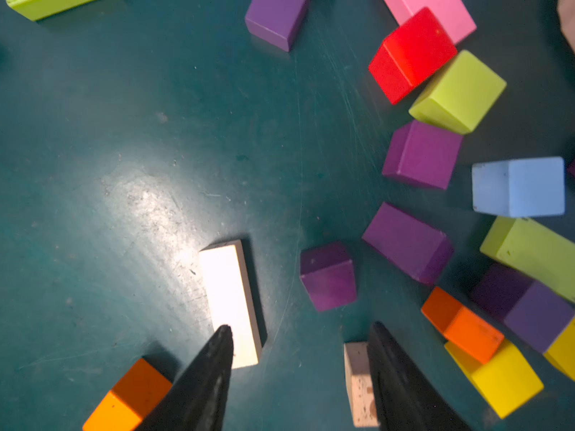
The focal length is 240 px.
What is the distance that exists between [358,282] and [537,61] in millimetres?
180

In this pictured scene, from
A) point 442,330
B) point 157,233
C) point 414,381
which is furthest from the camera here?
point 157,233

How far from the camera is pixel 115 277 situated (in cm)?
17.8

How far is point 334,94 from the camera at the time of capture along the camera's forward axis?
15.8 cm

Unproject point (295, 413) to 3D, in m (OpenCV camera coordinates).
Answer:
(0.006, 0.132, 0.179)

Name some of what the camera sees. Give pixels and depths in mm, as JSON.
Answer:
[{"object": "numbered wooden cube", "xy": [359, 384], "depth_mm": 144}]

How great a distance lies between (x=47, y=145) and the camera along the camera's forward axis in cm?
17.2

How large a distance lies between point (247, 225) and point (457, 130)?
142 mm

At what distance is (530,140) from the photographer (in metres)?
0.153

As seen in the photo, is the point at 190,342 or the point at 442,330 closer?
the point at 442,330

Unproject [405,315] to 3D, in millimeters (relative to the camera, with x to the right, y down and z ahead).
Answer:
(83, 65, 169)

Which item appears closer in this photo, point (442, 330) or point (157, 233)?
point (442, 330)

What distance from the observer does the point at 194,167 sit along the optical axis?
0.167 m

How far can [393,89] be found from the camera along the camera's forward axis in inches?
5.73

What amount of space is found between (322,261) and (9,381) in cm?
24.4

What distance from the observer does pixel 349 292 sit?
0.471 feet

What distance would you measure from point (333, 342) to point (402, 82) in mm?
162

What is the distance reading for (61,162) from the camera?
17.2cm
